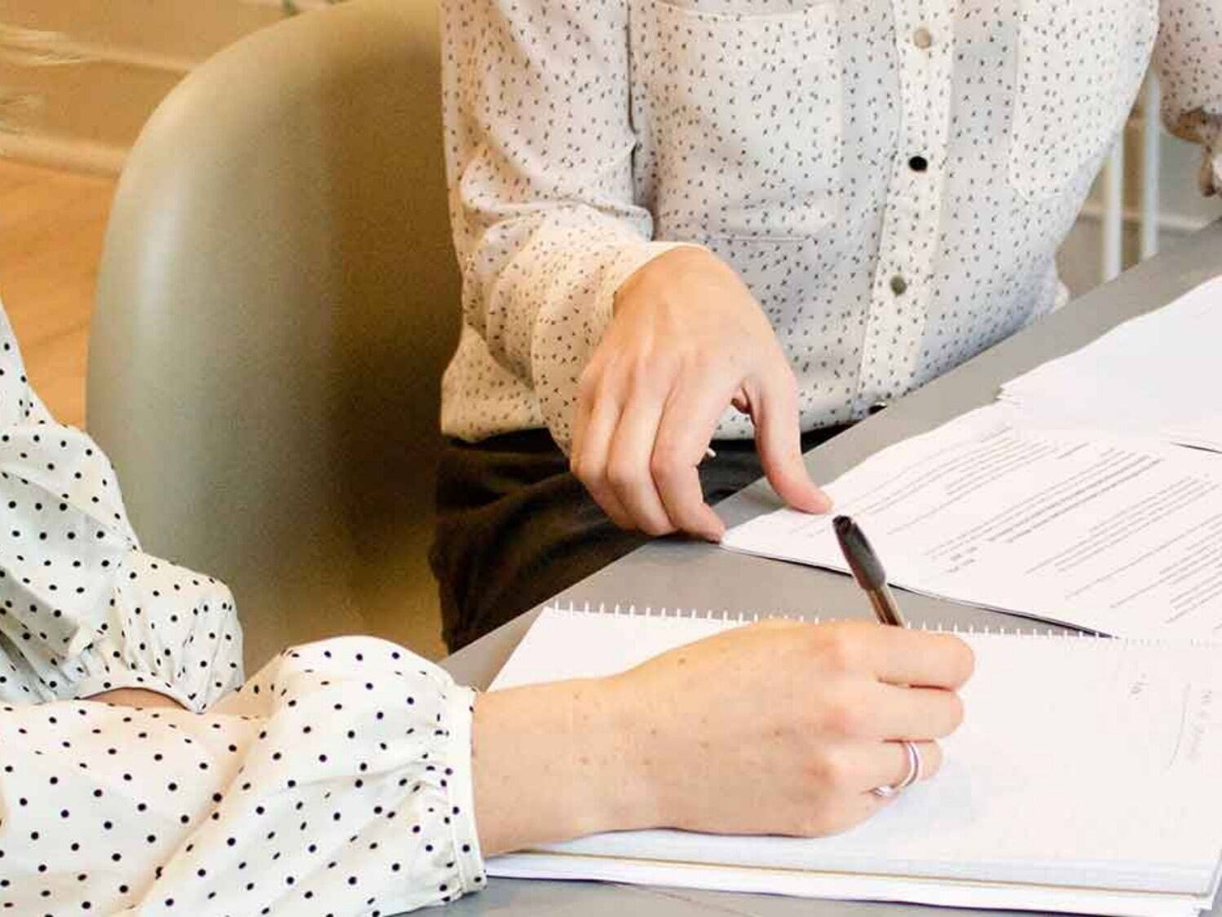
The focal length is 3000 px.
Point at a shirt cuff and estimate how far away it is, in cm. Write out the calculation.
Position in the image: (463, 794)
Edges: (456, 686), (468, 892)
Size in the image = √((468 - 456)² + (892 - 686)²) = 206 px
Real size ≈ 8.1 cm
Distance = focal length × real size / size in the image = 3000 × 8.1 / 206 = 118.0 cm
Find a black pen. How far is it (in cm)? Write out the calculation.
Position in the image: (866, 570)
Edges: (839, 515), (897, 627)
Size in the image = √((897 - 839)² + (627 - 515)²) = 126 px
Real size ≈ 5.1 cm
Distance = focal length × real size / size in the image = 3000 × 5.1 / 126 = 121.4 cm
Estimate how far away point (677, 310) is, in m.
1.478
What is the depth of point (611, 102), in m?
1.735
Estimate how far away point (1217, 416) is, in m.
1.557
